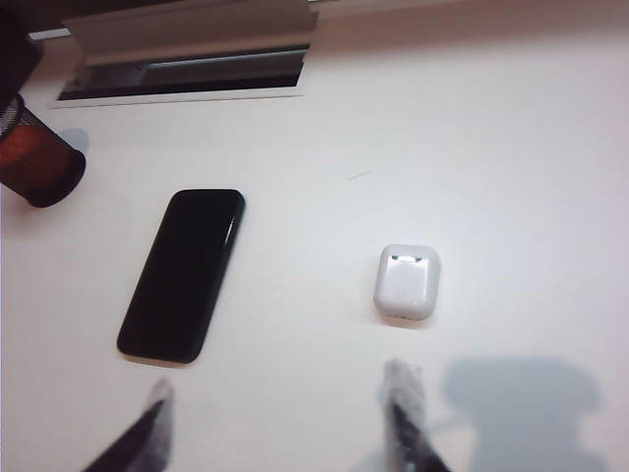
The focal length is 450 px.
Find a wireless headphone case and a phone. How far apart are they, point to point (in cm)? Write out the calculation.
Wireless headphone case: at (406, 281), depth ≈ 32.7 cm
Phone: at (183, 273), depth ≈ 39.9 cm
Difference across the image ≈ 18.5 cm
Depth difference = 39.9 - 32.7 = 7.2 cm
Straight-line distance = √(difference across the image² + depth difference²) = √(18.5² + 7.2²) = 19.9 cm
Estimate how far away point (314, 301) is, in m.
0.359
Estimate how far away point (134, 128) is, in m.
0.543
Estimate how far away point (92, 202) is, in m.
0.500
